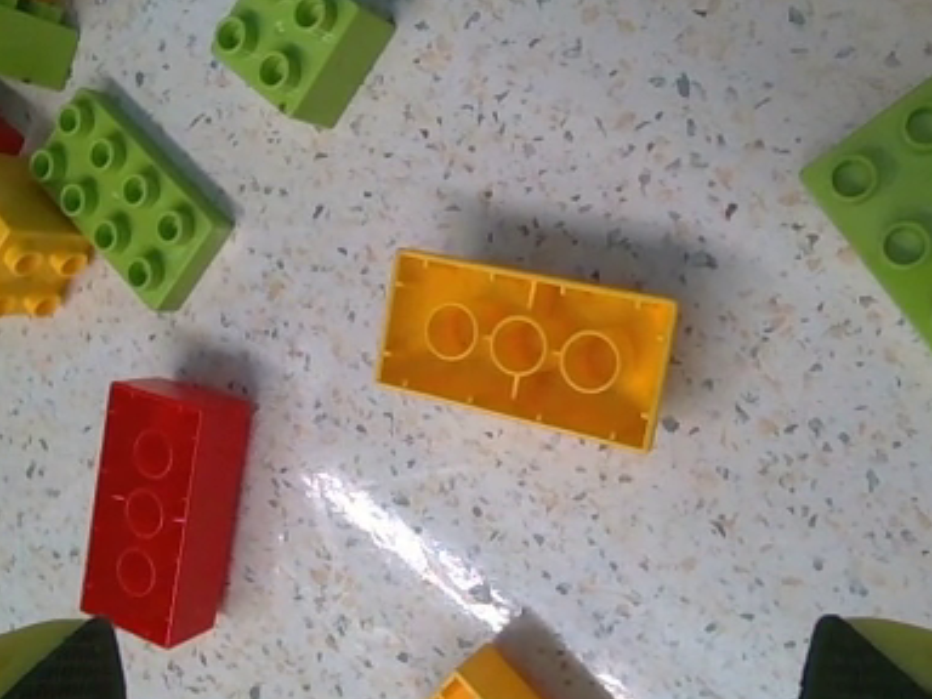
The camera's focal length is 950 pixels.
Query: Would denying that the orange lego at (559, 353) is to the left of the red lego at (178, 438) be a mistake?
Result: No
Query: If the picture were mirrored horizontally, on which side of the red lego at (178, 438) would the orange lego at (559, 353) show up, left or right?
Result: Left
